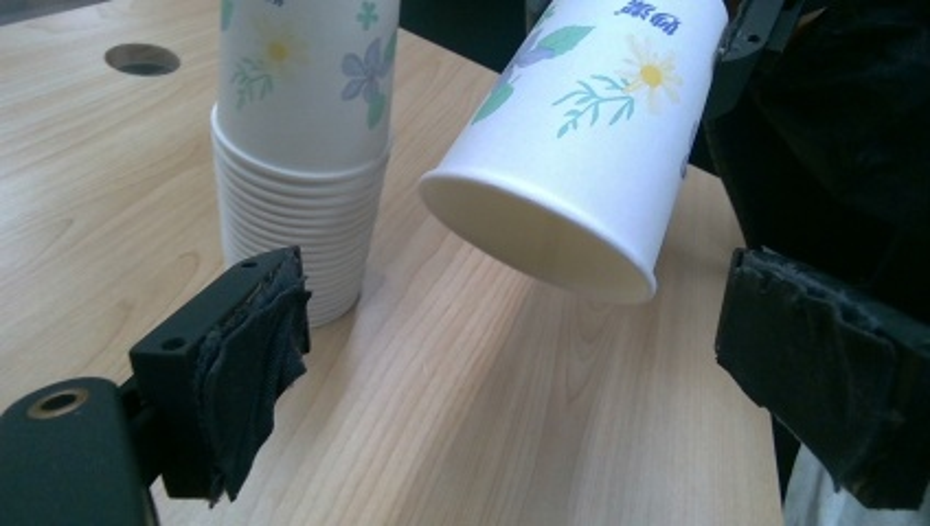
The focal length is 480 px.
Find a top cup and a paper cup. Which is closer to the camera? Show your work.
Top cup: pixel (308, 49), depth ≈ 14.8 cm
Paper cup: pixel (553, 183), depth ≈ 10.2 cm
Comparison: 10.2 < 14.8
Closer: paper cup
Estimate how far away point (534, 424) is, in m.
0.246
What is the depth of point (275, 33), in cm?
14.5
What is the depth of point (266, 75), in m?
0.154
